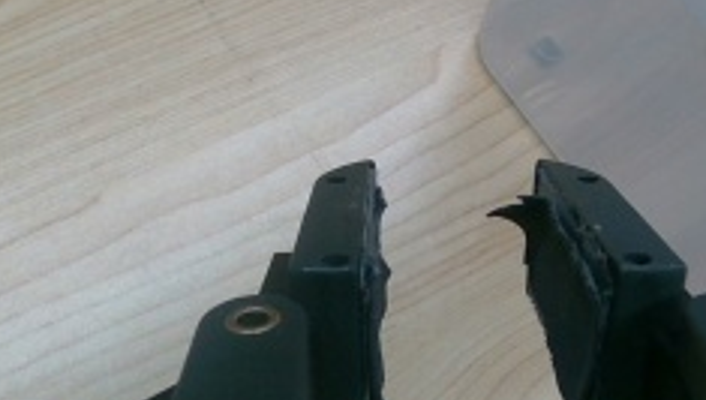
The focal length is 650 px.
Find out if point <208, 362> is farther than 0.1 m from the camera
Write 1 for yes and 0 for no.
0

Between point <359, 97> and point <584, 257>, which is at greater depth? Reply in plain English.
My answer is point <359, 97>.

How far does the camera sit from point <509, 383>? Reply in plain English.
About 0.198 m from the camera.

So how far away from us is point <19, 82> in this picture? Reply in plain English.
Close to 0.239 m.

